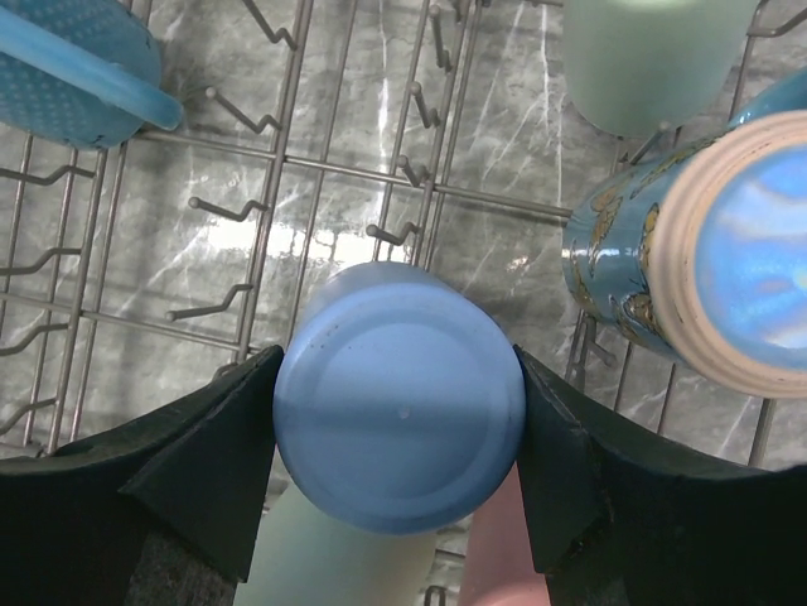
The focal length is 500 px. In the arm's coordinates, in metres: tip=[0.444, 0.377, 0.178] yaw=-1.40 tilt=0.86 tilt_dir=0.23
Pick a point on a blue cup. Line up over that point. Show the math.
Blue cup: pixel (399, 392)
Where the gripper would land: (395, 362)
Offset right in the picture ≈ 0.005 m
Offset up in the picture ≈ -0.002 m
Picture right, in the arm's axes = (cos(yaw), sin(yaw)) = (cos(-1.40), sin(-1.40)) = (0.170, -0.985)
Picture up, in the arm's axes = (-sin(yaw), cos(yaw)) = (0.985, 0.170)
Move = offset right × picture right + offset up × picture up = 0.005 × (0.170, -0.985) + (-0.002) × (0.985, 0.170) = (-0.001, -0.005) m
New position = tip + move = (0.444, 0.377) + (-0.001, -0.005) = (0.443, 0.372) m
Length of the move = √((-0.001)² + (-0.005)²) = 0.005 m
Lined up before the move (within 0.02 m)? 0.005 < 0.02, so yes
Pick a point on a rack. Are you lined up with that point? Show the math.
Rack: pixel (38, 422)
Where the gripper would land: (395, 362)
Offset right in the picture ≈ -0.257 m
Offset up in the picture ≈ -0.064 m
Picture right, in the arm's axes = (cos(yaw), sin(yaw)) = (cos(-1.40), sin(-1.40)) = (0.170, -0.985)
Picture up, in the arm's axes = (-sin(yaw), cos(yaw)) = (0.985, 0.170)
Move = offset right × picture right + offset up × picture up = -0.257 × (0.170, -0.985) + (-0.064) × (0.985, 0.170) = (-0.107, 0.242) m
New position = tip + move = (0.444, 0.377) + (-0.107, 0.242) = (0.337, 0.619) m
Length of the move = √((-0.107)² + 0.242²) = 0.265 m
Lined up (within 0.02 m)? 0.265 ≥ 0.02, so no
